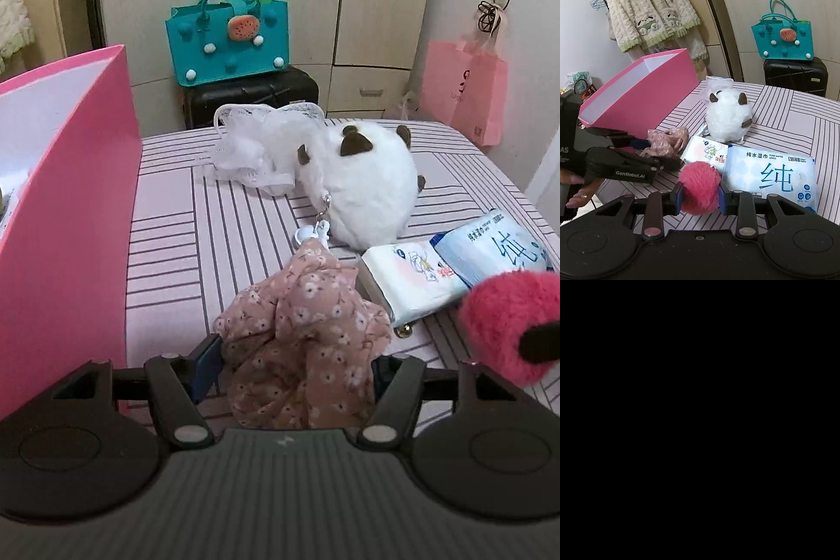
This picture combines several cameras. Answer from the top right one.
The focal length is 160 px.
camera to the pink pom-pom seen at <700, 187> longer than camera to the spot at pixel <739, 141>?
no
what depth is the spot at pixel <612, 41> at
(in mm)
Roughly 1109 millimetres from the viewpoint.
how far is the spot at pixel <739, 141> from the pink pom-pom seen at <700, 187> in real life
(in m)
Just about 0.143 metres.
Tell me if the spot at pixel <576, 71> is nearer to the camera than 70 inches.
yes
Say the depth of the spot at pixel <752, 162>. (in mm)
The depth is 185 millimetres.
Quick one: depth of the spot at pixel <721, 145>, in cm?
Looks like 21.9 centimetres.
